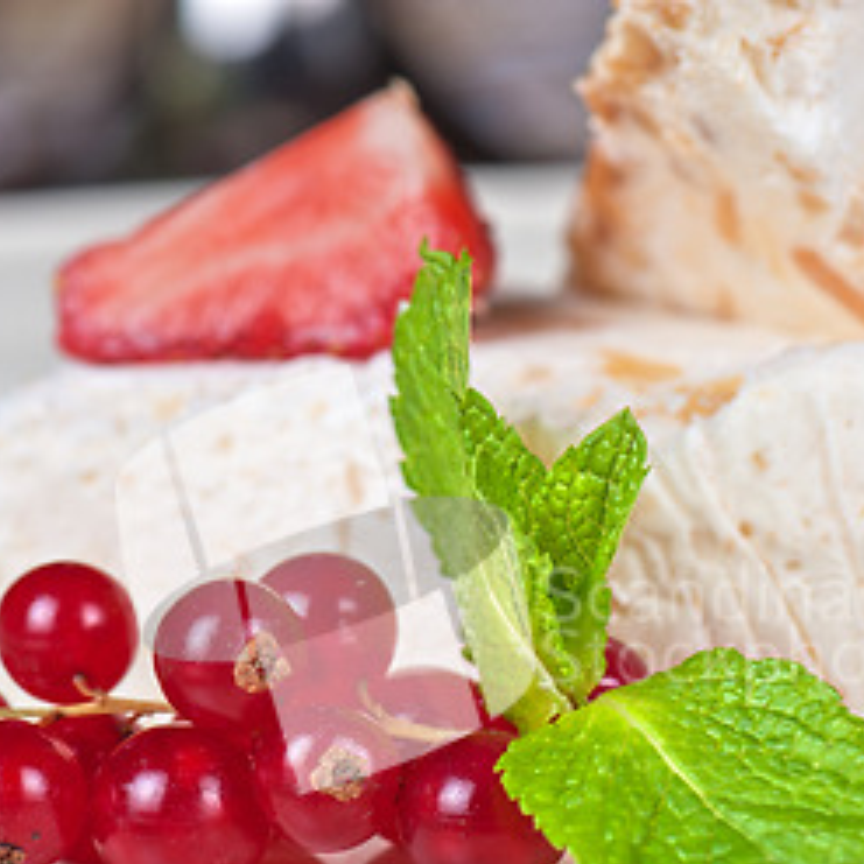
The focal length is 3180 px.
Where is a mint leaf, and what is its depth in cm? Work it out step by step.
Position in the image: (473, 498)
Opposite edges: (425, 253), (536, 725)
Size in pixels = √((536 - 425)² + (725 - 253)²) = 485 px
Real size ≈ 2.6 cm
Distance = focal length · real size / size in pixels = 3180 · 2.6 / 485 = 17.0 cm
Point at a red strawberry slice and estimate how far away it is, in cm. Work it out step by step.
Position in the image: (281, 250)
Opposite edges: (61, 341), (463, 180)
Size in pixels = √((463 - 61)² + (341 - 180)²) = 433 px
Real size ≈ 2.8 cm
Distance = focal length · real size / size in pixels = 3180 · 2.8 / 433 = 20.6 cm
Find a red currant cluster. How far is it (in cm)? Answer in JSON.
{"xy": [215, 743], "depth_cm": 17.2}
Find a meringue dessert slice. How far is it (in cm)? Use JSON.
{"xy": [739, 519], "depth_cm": 18.6}
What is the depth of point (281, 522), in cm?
19.7
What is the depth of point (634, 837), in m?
0.16
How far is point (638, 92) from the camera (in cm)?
19.9
